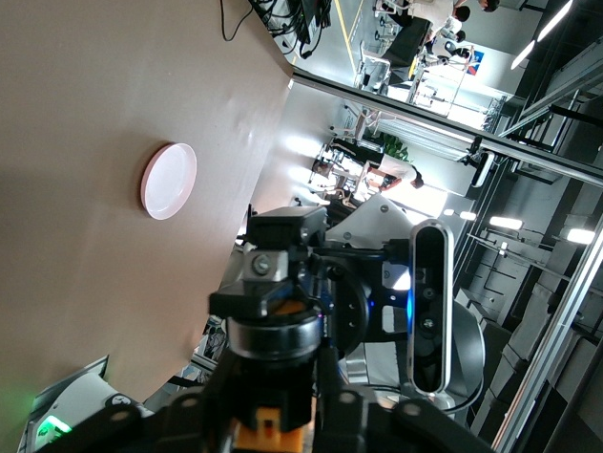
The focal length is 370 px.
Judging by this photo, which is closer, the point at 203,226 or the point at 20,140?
the point at 20,140

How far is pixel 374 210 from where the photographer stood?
0.30m

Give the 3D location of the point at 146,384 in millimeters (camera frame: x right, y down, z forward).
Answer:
(-499, 508, 1180)

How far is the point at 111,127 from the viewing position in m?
0.65

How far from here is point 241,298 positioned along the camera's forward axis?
13.2 centimetres

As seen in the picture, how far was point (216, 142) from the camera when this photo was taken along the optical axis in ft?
3.37

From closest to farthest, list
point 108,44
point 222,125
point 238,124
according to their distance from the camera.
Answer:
point 108,44, point 222,125, point 238,124

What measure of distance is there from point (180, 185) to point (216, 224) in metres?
0.33

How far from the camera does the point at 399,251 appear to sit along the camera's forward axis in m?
0.24

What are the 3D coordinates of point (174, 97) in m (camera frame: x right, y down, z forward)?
(-0.268, -0.272, 0.779)

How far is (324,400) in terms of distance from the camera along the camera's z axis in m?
0.12

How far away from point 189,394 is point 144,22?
2.261ft

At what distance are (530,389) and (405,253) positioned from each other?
1296 millimetres

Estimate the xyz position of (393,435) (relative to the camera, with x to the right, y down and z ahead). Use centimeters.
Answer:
(2.7, 6.0, 10.5)

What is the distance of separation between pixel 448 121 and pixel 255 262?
1.27 meters

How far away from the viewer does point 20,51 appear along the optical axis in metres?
0.47

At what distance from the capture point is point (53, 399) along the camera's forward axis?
77.1 cm

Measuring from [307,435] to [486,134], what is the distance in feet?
4.19

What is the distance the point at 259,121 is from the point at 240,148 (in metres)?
0.13

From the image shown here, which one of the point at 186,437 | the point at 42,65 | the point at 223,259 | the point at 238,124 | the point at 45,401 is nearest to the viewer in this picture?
the point at 186,437

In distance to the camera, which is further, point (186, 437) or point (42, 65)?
point (42, 65)

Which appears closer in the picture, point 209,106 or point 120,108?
point 120,108

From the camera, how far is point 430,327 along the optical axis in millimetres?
224
